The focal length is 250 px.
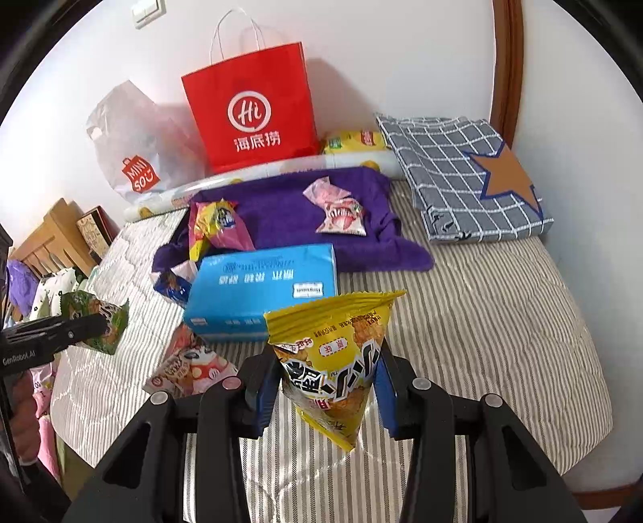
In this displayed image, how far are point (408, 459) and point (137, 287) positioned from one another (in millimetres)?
450

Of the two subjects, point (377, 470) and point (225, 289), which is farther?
point (225, 289)

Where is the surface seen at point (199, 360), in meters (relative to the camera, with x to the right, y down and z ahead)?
(-0.113, 0.078, 0.191)

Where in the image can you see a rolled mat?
(257, 173)

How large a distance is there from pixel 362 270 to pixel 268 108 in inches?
13.03

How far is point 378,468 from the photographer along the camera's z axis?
161 millimetres

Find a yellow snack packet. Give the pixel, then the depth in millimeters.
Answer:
(334, 362), 80 millimeters

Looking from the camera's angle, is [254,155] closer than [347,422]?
No

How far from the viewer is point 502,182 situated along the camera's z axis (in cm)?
33.4

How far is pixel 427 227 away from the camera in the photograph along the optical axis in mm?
326

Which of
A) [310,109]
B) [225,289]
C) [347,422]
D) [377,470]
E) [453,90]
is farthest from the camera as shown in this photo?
[453,90]

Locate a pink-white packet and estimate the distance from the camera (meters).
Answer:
[189,366], 0.187 meters

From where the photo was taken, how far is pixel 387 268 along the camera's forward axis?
293 millimetres

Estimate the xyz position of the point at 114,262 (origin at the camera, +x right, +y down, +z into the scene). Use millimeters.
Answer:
(-451, -23, 384)

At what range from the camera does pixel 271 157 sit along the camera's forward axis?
44.2cm

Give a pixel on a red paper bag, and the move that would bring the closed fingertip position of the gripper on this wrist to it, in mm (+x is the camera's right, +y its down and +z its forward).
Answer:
(253, 109), offset (-131, -332, 233)

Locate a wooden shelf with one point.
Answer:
(52, 241)

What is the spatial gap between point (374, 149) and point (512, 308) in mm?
387

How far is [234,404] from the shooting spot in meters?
0.068

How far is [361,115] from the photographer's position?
0.475 meters

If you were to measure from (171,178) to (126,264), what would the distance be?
0.666 ft

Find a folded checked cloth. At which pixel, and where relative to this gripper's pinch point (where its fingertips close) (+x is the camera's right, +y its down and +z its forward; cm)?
[466, 173], offset (24.5, -21.1, 22.8)

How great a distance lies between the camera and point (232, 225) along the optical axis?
32.6cm
